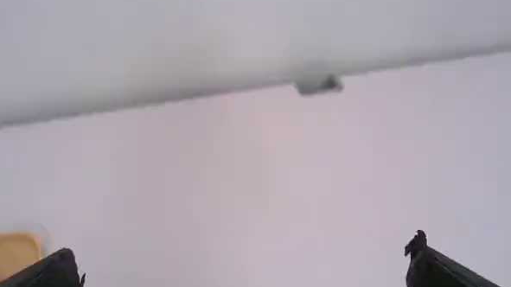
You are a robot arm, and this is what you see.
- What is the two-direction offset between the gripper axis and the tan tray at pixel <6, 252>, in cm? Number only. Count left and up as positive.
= 22.1, -15.8
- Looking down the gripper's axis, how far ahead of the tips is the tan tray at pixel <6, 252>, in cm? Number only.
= 16.6
